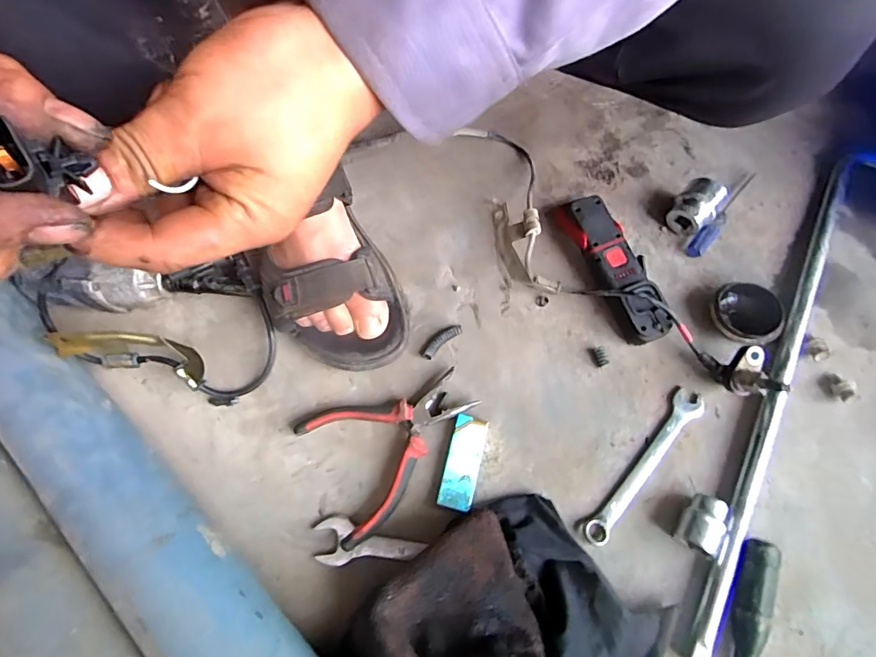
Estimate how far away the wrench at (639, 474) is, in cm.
38.3
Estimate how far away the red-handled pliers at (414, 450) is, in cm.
38.9
